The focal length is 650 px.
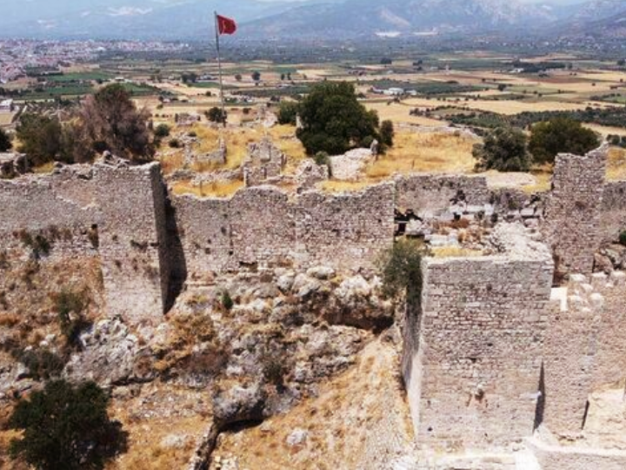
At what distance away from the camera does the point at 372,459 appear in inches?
670

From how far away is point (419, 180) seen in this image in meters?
22.2

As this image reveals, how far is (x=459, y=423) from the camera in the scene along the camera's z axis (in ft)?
50.0

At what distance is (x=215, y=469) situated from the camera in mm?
19908

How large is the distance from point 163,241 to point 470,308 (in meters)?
11.3

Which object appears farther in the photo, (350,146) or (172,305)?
(350,146)

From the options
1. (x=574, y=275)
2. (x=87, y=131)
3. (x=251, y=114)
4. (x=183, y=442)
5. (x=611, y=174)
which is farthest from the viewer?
(x=251, y=114)

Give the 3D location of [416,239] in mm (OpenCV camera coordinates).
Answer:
(3285, 151, 20727)

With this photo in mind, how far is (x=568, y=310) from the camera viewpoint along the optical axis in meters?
15.3

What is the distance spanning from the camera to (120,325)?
72.7 feet

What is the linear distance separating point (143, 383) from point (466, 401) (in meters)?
11.2

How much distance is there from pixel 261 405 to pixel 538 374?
9187 millimetres

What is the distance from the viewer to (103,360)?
2184cm

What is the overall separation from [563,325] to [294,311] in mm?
8578

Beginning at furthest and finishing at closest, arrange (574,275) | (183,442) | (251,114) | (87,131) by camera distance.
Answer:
1. (251,114)
2. (87,131)
3. (183,442)
4. (574,275)

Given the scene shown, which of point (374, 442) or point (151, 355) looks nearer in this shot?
point (374, 442)

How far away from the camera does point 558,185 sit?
20.2m

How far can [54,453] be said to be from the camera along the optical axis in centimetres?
1935

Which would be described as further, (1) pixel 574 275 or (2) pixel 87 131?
(2) pixel 87 131

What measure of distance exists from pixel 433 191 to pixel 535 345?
867cm

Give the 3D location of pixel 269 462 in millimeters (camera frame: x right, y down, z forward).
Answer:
(-1325, 6846, 19653)

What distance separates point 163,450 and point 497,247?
11911 millimetres

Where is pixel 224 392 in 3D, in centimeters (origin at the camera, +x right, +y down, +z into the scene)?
(-280, 497, 2065)
